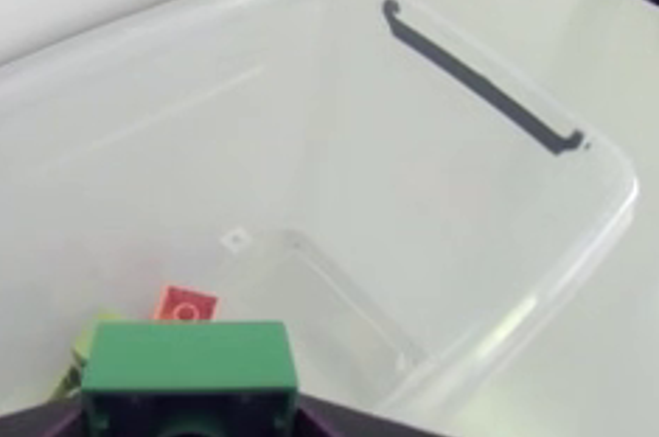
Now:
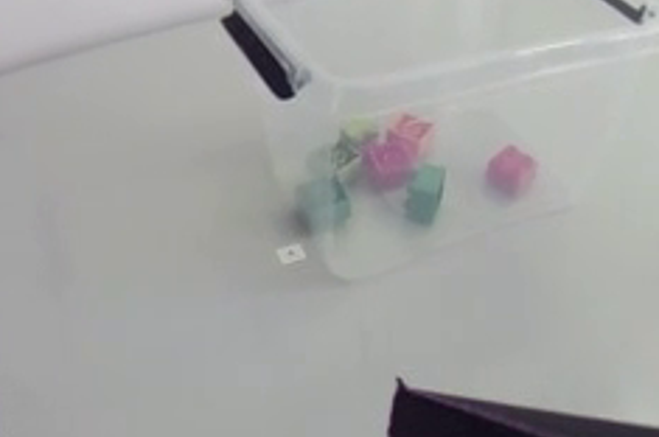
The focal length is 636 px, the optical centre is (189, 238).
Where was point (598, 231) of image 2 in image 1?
[475, 415]
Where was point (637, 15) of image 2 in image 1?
[563, 143]
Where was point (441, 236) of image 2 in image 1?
out of view
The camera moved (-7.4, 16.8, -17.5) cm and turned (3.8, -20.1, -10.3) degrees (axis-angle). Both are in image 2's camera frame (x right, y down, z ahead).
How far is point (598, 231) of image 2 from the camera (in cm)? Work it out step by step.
In image 1: (475, 415)
Lens distortion: too large to triangulate
Depth by eye ≈ 43.0 cm
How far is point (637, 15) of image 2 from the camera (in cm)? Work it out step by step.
In image 1: (563, 143)
Lens distortion: too large to triangulate
Depth by eye ≈ 34.9 cm
